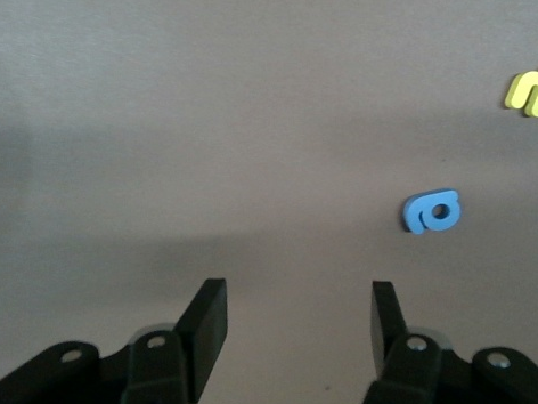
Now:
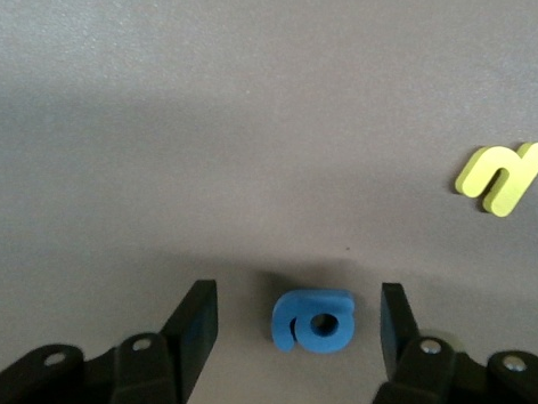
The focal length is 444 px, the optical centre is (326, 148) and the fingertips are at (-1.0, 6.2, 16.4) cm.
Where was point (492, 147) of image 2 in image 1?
[526, 73]
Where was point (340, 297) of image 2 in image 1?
[447, 191]
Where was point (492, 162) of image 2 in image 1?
[528, 82]
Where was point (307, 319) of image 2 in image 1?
[429, 210]
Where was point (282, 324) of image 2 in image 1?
[414, 217]
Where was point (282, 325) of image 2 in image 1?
[414, 218]
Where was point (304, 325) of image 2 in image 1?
[428, 214]
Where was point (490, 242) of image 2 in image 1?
[535, 137]
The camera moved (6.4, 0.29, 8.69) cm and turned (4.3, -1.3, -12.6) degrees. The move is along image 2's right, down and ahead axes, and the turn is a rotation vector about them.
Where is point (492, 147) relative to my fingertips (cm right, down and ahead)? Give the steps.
Same point in image 1: (526, 73)
Lens distortion: small
With the camera's turn undone = (526, 73) rotated by (-4.3, 1.3, 12.6) degrees = (545, 153)
Parallax in x = 545 − 492 = 53 px
Pixels from centre = 545 − 326 = 219 px
Depth = (focal length × move right − pixels from centre × move ahead) ÷ parallax = (444 × 6.4 − 219 × 8.69) ÷ 53 = (2841.6 − 1903.11) ÷ 53 = 938.49 ÷ 53 = 17.7 cm
Right of the camera = (x − centre x) × depth ÷ focal length = (492 − 326) × 17.7 ÷ 444 = 6.6 cm
Down from the camera = (y − centre y) × depth ÷ focal length = (147 − 148) × 17.7 ÷ 444 = 0.0 cm
Offset = (right, down, depth) − fingertips = (6.6, 0.0, 17.7) − (-1.0, 6.2, 16.4) = (7.6, -6.2, 1.3) cm
Between the fingers? no
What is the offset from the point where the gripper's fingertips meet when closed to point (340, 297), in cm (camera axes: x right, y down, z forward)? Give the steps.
Same point in image 1: (447, 191)
Lens distortion: small
With the camera's turn undone = (447, 191) rotated by (-4.3, 1.3, 12.6) degrees = (443, 252)
Parallax in x = 443 − 340 = 103 px
Pixels from centre = 443 − 326 = 117 px
Depth = (focal length × move right − pixels from centre × move ahead) ÷ parallax = (444 × 6.4 − 117 × 8.69) ÷ 103 = (2841.6 − 1016.73) ÷ 103 = 1824.87 ÷ 103 = 17.7 cm
Right of the camera = (x − centre x) × depth ÷ focal length = (340 − 326) × 17.7 ÷ 444 = 0.6 cm
Down from the camera = (y − centre y) × depth ÷ focal length = (297 − 148) × 17.7 ÷ 444 = 5.9 cm
Offset = (right, down, depth) − fingertips = (0.6, 5.9, 17.7) − (-1.0, 6.2, 16.4) = (1.6, -0.3, 1.3) cm
Between the fingers? maybe
